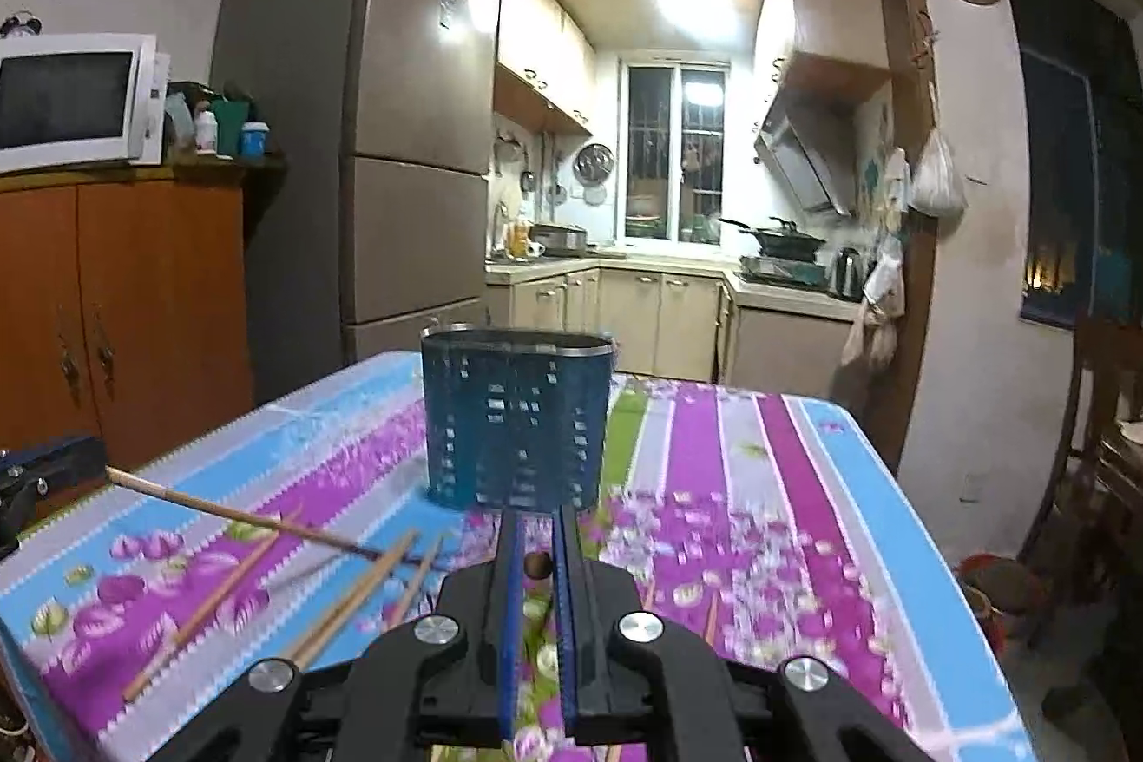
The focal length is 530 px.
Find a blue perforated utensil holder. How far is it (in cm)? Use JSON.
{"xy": [514, 402], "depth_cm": 40.3}
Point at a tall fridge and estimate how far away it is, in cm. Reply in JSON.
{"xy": [359, 49], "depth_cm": 87.7}
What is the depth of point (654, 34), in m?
2.836
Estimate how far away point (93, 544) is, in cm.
32.2
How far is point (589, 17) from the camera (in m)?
2.665
